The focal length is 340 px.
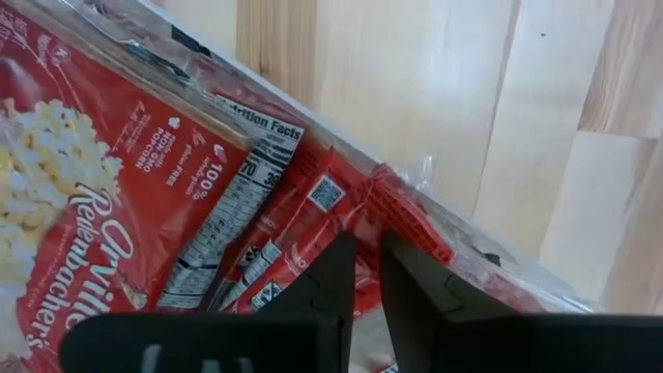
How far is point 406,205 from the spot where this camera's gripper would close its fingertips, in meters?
0.03

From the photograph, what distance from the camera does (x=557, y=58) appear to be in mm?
148

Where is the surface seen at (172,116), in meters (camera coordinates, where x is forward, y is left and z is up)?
(0.124, 0.060, 0.026)

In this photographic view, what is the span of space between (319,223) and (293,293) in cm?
8.5

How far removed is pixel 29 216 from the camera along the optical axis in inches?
5.14

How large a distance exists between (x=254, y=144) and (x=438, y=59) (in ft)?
0.29

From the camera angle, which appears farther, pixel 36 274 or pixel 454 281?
pixel 36 274

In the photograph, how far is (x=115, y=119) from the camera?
0.409 ft

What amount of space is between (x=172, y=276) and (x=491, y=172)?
0.15m

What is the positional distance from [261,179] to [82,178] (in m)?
0.07

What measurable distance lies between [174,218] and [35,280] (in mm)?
63

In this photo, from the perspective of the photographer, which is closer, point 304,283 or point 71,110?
point 304,283

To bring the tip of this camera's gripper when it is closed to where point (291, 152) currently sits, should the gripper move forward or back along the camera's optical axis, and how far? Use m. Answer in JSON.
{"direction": "forward", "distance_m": 0.040}

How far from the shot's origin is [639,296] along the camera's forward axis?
16.6cm

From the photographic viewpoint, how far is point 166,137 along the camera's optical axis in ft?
0.41

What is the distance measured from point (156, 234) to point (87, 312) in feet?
0.15

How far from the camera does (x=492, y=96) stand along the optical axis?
0.501 feet

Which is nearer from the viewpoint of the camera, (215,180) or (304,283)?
(304,283)

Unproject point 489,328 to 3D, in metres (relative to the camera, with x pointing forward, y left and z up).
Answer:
(0.045, -0.021, -0.019)

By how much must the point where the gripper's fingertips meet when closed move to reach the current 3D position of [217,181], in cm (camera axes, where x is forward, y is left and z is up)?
(2.2, 5.6, 2.1)

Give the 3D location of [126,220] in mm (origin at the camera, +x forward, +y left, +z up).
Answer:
(131, 81, -13)

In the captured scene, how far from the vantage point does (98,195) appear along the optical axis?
0.13 metres

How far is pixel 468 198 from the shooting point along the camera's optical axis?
16.5 centimetres

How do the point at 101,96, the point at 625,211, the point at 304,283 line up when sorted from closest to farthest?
the point at 304,283, the point at 101,96, the point at 625,211

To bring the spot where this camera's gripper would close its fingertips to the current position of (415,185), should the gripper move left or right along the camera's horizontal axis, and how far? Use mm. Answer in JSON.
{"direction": "right", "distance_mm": 30}

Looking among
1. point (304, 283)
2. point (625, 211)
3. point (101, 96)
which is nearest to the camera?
point (304, 283)

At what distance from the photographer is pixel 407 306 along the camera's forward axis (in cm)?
7.7
